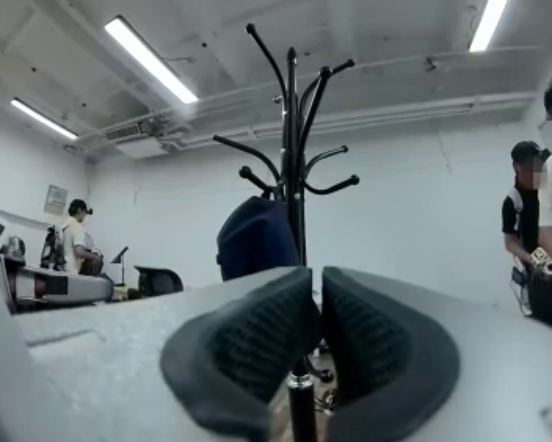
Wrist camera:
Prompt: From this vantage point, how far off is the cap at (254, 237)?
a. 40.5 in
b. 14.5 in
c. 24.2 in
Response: b. 14.5 in

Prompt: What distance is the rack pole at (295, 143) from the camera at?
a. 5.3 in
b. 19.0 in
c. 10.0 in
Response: b. 19.0 in

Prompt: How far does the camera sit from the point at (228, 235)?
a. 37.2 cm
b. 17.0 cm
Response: a. 37.2 cm

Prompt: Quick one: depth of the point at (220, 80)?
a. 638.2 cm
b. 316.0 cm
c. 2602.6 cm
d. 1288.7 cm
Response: b. 316.0 cm

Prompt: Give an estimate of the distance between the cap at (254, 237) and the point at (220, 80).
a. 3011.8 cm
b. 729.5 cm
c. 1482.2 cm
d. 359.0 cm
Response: d. 359.0 cm

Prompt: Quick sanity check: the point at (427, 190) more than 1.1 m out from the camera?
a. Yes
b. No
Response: a. Yes

